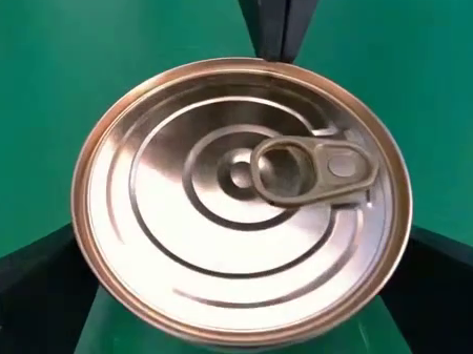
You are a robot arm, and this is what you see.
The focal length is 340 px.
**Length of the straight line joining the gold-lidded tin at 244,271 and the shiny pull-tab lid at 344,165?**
That's roughly 1.4 inches.

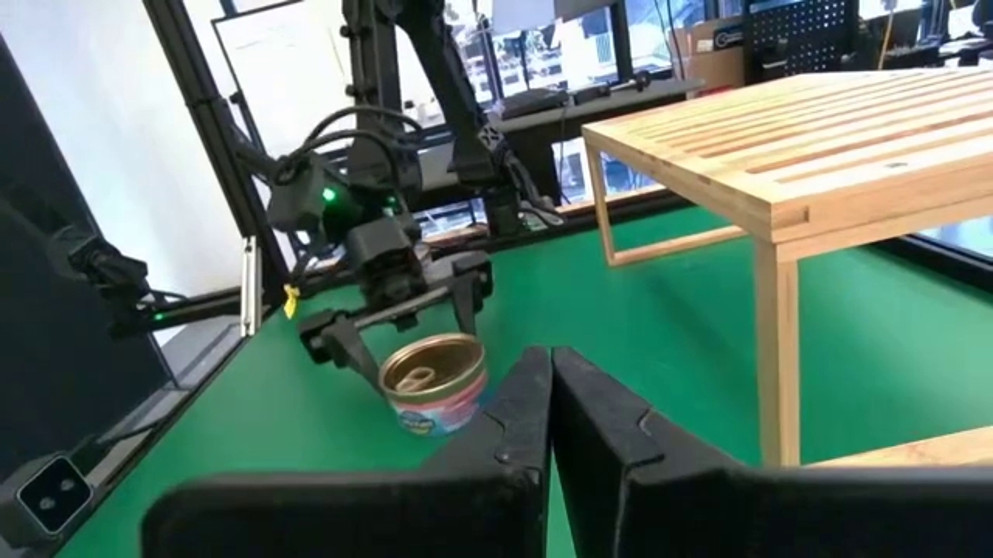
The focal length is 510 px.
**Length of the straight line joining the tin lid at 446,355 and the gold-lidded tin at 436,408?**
That's roughly 2.2 inches.

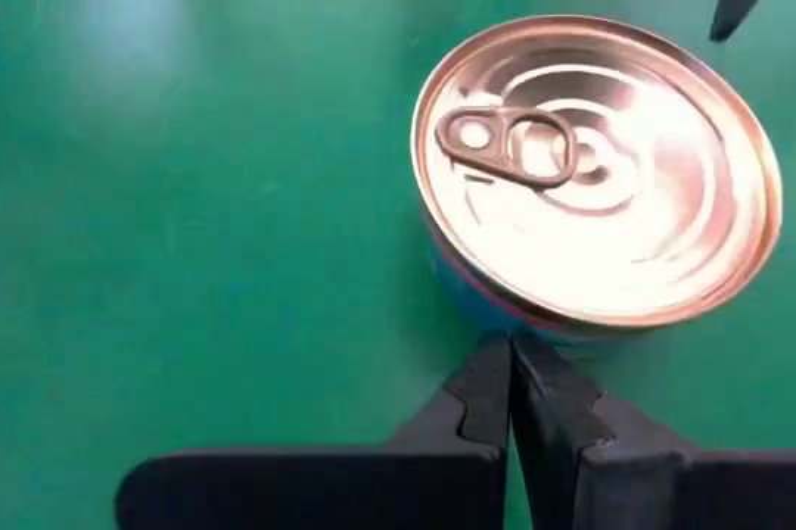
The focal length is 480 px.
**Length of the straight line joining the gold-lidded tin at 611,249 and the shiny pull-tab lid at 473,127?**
That's roughly 1.7 inches.

